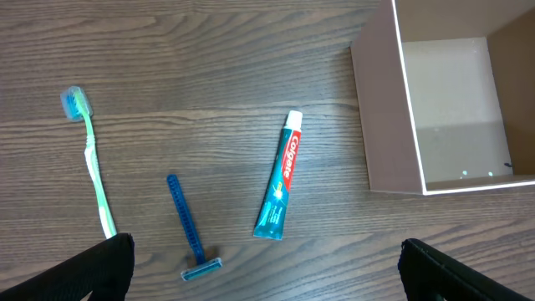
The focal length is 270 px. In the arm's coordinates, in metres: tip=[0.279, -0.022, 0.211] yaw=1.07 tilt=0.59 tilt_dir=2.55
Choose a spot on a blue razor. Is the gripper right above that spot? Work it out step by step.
Blue razor: at (206, 267)
Spot straight below the gripper: (255, 206)
Error right in the image ≈ -0.051 m
Error up in the image ≈ -0.062 m
Image right, in the arm's axes = (cos(yaw), sin(yaw)) = (cos(1.07), sin(1.07)) = (0.480, 0.877)
Image up, in the arm's axes = (-sin(yaw), cos(yaw)) = (-0.877, 0.480)
Move = error right × image right + error up × image up = -0.051 × (0.480, 0.877) + (-0.062) × (-0.877, 0.480) = (0.030, -0.074) m
Goal = tip + move = (0.279, -0.022) + (0.030, -0.074) = (0.309, -0.096) m
Length of the move = √(0.030² + (-0.074)²) = 0.080 m
Lined up (within 0.02 m)? 0.080 ≥ 0.02, so no
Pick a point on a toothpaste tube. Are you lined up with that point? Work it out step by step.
Toothpaste tube: at (270, 222)
Spot straight below the gripper: (255, 206)
Error right in the image ≈ 0.015 m
Error up in the image ≈ -0.018 m
Image right, in the arm's axes = (cos(yaw), sin(yaw)) = (cos(1.07), sin(1.07)) = (0.480, 0.877)
Image up, in the arm's axes = (-sin(yaw), cos(yaw)) = (-0.877, 0.480)
Move = error right × image right + error up × image up = 0.015 × (0.480, 0.877) + (-0.018) × (-0.877, 0.480) = (0.023, 0.005) m
Goal = tip + move = (0.279, -0.022) + (0.023, 0.005) = (0.302, -0.017) m
Length of the move = √(0.023² + 0.005²) = 0.024 m
Lined up (within 0.02 m)? 0.024 ≥ 0.02, so no
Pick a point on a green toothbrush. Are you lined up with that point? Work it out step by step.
Green toothbrush: at (75, 103)
Spot straight below the gripper: (255, 206)
Error right in the image ≈ -0.205 m
Error up in the image ≈ 0.114 m
Image right, in the arm's axes = (cos(yaw), sin(yaw)) = (cos(1.07), sin(1.07)) = (0.480, 0.877)
Image up, in the arm's axes = (-sin(yaw), cos(yaw)) = (-0.877, 0.480)
Move = error right × image right + error up × image up = -0.205 × (0.480, 0.877) + 0.114 × (-0.877, 0.480) = (-0.198, -0.125) m
Goal = tip + move = (0.279, -0.022) + (-0.198, -0.125) = (0.081, -0.147) m
Length of the move = √((-0.198)² + (-0.125)²) = 0.234 m
Lined up (within 0.02 m)? 0.234 ≥ 0.02, so no
